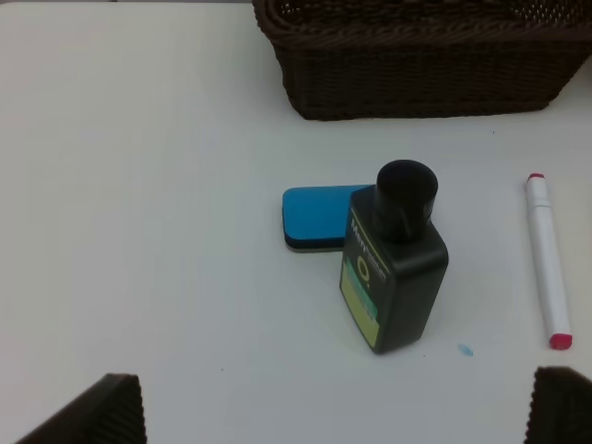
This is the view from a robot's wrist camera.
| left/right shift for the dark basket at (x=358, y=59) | 2.9 cm right |
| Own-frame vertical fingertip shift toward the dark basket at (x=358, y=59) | up |
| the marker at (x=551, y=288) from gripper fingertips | 33.7 cm |
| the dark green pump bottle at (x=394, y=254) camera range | 32.4 cm |
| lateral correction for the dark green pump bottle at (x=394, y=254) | right |
